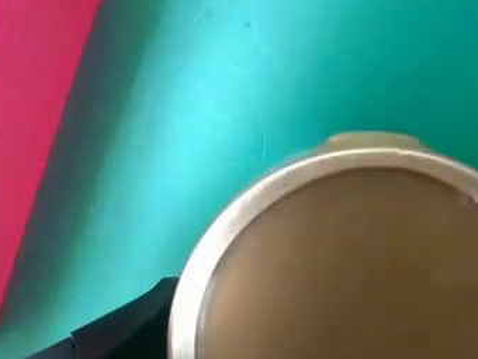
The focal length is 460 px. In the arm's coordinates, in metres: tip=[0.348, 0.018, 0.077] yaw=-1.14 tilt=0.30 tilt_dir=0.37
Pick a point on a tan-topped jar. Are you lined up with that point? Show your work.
Tan-topped jar: at (371, 317)
Where the gripper would land: (341, 302)
Error right in the picture: about 0.001 m
Error up in the picture: about 0.005 m (measured in the arm's xy plane; from this camera angle, the point appears below the landing spot)
Picture right, in the arm's axes = (cos(yaw), sin(yaw)) = (cos(-1.14), sin(-1.14)) = (0.418, -0.909)
Picture up, in the arm's axes = (-sin(yaw), cos(yaw)) = (0.909, 0.418)
Move = error right * picture right + error up * picture up = 0.001 * (0.418, -0.909) + 0.005 * (0.909, 0.418) = (0.005, 0.001) m
New position = tip + move = (0.348, 0.018) + (0.005, 0.001) = (0.353, 0.019) m
Distance to move = sqrt(0.005^2 + 0.001^2) = 0.005 m
Lined up (within 0.02 m)? 0.005 < 0.02, so yes
